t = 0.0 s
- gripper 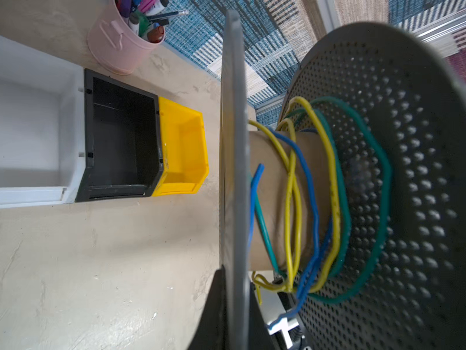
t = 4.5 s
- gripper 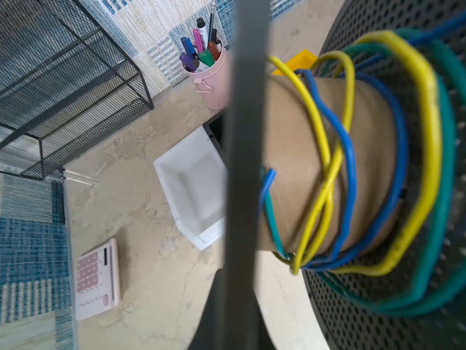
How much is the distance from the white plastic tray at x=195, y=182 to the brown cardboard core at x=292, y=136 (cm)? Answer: roughly 39.0 centimetres
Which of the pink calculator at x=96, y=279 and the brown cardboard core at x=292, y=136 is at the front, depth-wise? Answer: the brown cardboard core
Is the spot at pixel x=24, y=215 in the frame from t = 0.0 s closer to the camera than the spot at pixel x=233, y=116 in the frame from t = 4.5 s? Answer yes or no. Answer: no
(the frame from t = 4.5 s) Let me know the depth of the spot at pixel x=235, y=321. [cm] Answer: roughly 5.2 centimetres
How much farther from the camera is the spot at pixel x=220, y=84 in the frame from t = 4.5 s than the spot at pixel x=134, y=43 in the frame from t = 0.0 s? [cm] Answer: 7.9 centimetres
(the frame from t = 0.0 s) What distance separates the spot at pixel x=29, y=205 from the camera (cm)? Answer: roughly 25.3 centimetres
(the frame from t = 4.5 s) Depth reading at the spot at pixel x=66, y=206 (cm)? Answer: roughly 54.8 centimetres
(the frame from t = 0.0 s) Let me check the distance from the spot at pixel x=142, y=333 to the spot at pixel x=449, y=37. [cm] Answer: roughly 105.8 centimetres
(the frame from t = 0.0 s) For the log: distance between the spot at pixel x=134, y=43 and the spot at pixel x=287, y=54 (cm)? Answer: roughly 50.6 centimetres
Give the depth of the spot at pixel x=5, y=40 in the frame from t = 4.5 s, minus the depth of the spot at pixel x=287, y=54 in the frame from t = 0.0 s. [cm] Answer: -29.5 centimetres
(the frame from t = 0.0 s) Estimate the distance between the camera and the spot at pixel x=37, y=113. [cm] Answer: roughly 29.4 centimetres
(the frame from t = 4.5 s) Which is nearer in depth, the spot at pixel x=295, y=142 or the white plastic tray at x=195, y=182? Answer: the spot at pixel x=295, y=142
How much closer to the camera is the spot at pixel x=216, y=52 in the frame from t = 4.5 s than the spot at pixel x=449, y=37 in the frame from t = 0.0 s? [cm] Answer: 19.9 centimetres
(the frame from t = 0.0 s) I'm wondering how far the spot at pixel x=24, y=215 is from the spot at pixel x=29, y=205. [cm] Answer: roughly 3.2 centimetres
